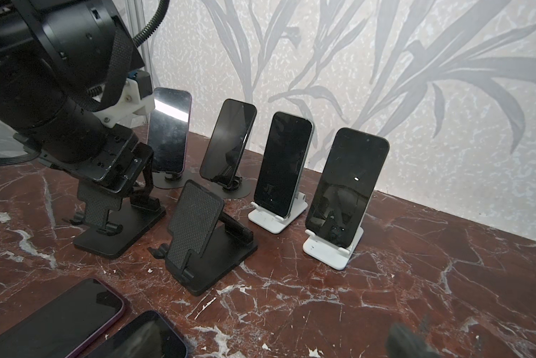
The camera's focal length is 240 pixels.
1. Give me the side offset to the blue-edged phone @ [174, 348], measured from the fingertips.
left by 95 millimeters
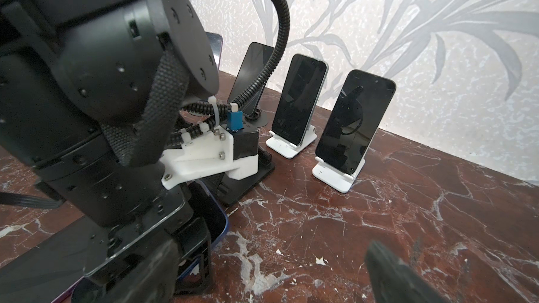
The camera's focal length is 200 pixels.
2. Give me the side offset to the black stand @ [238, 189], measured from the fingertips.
left by 51 millimeters
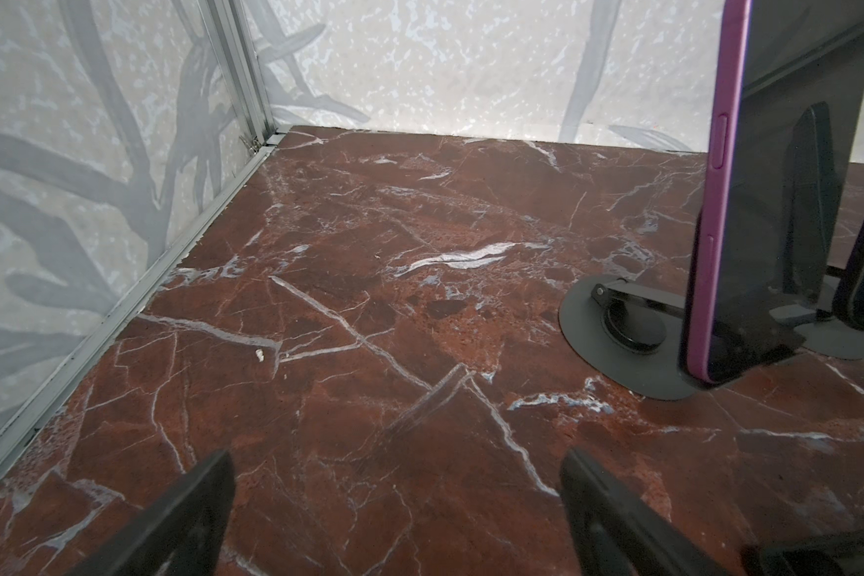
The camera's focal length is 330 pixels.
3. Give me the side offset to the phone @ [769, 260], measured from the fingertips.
right by 152 millimeters
